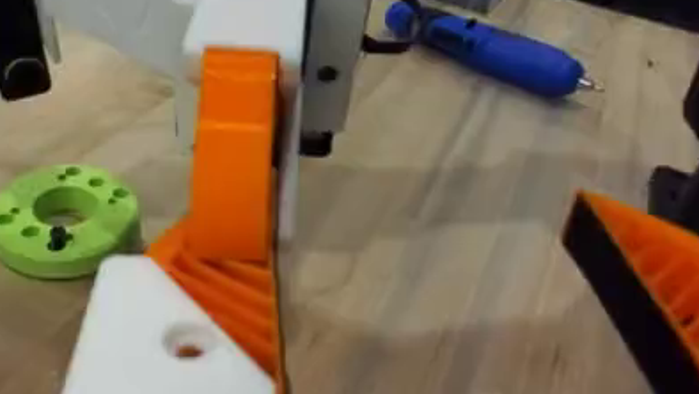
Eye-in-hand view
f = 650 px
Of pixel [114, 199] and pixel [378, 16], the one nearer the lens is pixel [114, 199].
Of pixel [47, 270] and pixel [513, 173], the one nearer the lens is pixel [47, 270].
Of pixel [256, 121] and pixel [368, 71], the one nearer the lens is pixel [256, 121].
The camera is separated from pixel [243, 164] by 13 cm.
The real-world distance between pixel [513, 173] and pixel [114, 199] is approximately 32 cm.
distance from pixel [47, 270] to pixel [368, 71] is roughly 38 cm
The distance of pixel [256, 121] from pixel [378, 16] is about 64 cm.
